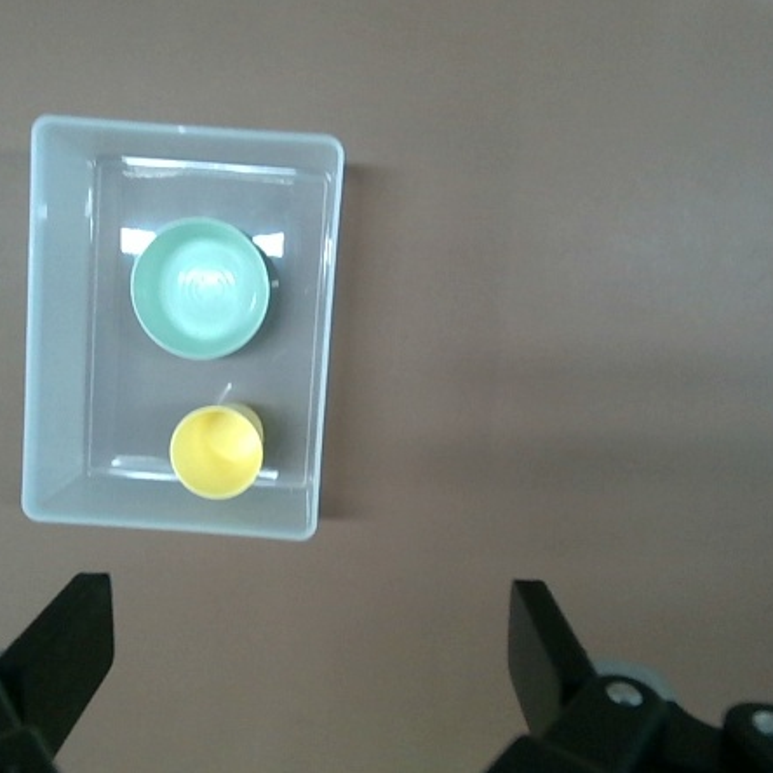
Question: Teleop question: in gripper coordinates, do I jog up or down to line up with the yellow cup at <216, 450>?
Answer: down

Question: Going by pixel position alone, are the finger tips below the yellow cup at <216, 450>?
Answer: yes

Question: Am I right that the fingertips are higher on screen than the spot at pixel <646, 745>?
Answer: yes

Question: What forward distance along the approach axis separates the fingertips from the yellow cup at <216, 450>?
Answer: 43 centimeters

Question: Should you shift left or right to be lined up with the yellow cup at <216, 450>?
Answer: left

